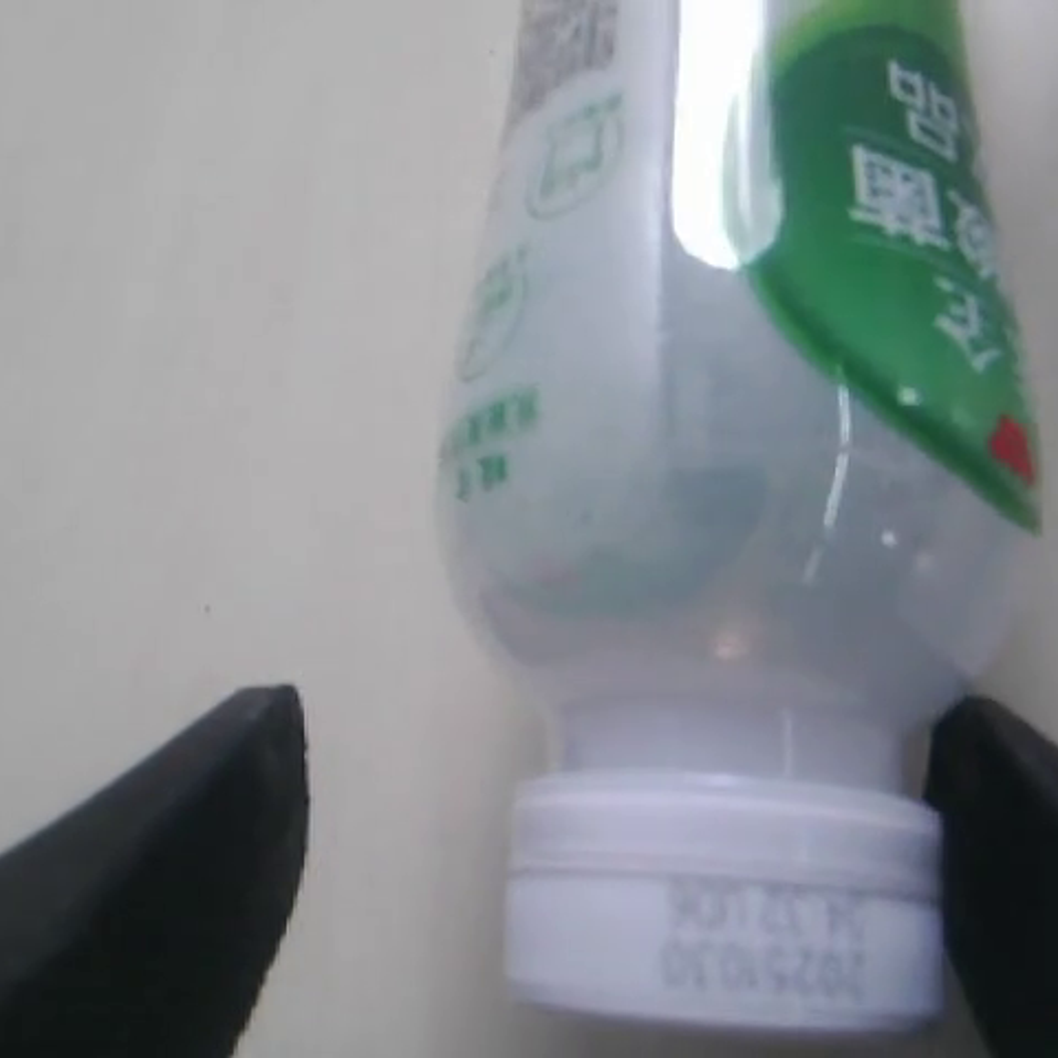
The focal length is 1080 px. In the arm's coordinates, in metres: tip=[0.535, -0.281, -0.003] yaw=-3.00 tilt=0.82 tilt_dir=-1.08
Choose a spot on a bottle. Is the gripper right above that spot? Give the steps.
Bottle: pixel (644, 508)
Where the gripper would land: (632, 769)
Offset right in the image ≈ 0.013 m
Offset up in the image ≈ 0.016 m
Image right, in the arm's axes = (cos(yaw), sin(yaw)) = (cos(-3.00), sin(-3.00)) = (-0.990, -0.141)
Image up, in the arm's axes = (-sin(yaw), cos(yaw)) = (0.141, -0.990)
Move = offset right * image right + offset up * image up = 0.013 * (-0.990, -0.141) + 0.016 * (0.141, -0.990) = (-0.011, -0.018) m
Target = tip + move = (0.535, -0.281) + (-0.011, -0.018) = (0.524, -0.299) m
Distance to move = sqrt((-0.011)^2 + (-0.018)^2) = 0.021 m
Lined up (within 0.02 m)? 0.021 >= 0.02, so no
